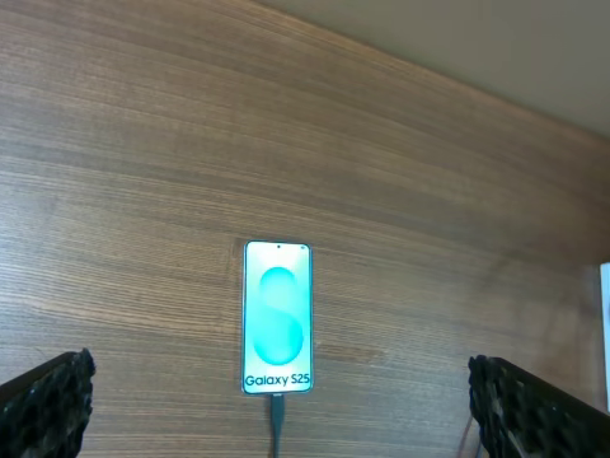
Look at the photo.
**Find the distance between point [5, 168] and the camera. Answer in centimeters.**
Close to 34.5 cm.

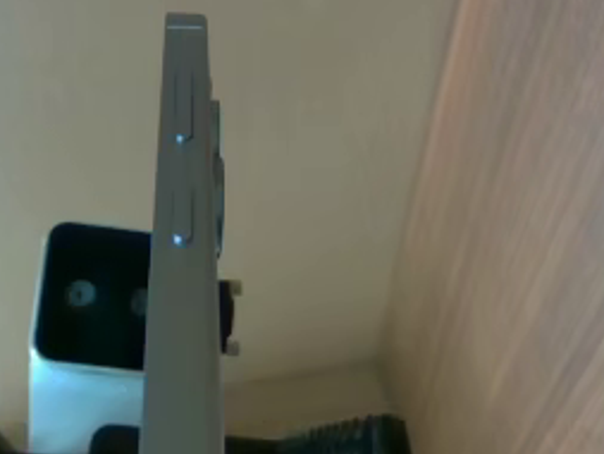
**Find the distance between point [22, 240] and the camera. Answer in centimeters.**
Close to 64.5 cm.

